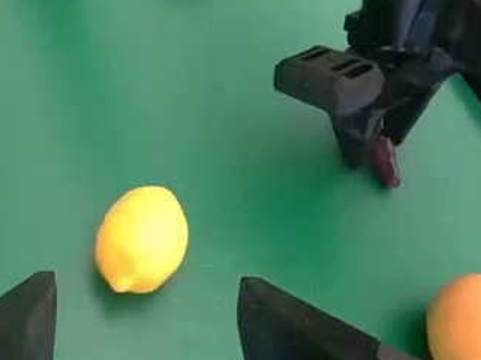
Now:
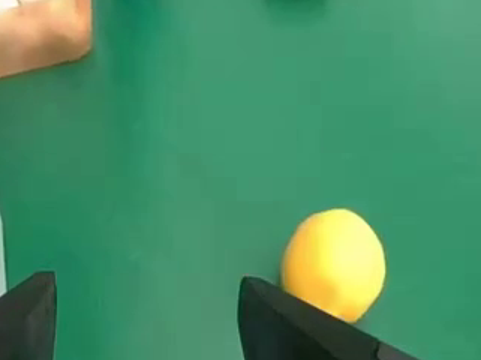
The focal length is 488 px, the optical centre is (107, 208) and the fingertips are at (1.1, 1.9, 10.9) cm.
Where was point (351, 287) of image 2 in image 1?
[152, 261]
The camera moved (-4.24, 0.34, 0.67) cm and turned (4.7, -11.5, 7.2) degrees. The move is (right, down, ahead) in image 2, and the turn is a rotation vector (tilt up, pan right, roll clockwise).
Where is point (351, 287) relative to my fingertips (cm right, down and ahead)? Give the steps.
In image 1: (152, 261)
Lens distortion: small
With the camera's turn undone = (152, 261) rotated by (-4.7, 11.5, -7.2) degrees = (264, 292)
Disparity in x = 264 - 351 = -87 px
Pixels from centre = 264 - 107 = 157 px
Depth = (focal length × move right - pixels from centre × move ahead) / disparity = (488 × (-4.24) - 157 × 0.67) / (-87) = (-2069.12 - 105.19) / (-87) = -2174.31 / (-87) = 25.0 cm
Right of the camera = (x - centre x) × depth / focal length = (351 - 107) × 25.0 / 488 = 12.5 cm
Down from the camera = (y - centre y) × depth / focal length = (287 - 208) × 25.0 / 488 = 4.0 cm
From the fingertips = (right, down, depth) - fingertips = (12.5, 4.0, 25.0) - (1.1, 1.9, 10.9) = (11.4, 2.1, 14.1) cm
Between the fingers? no
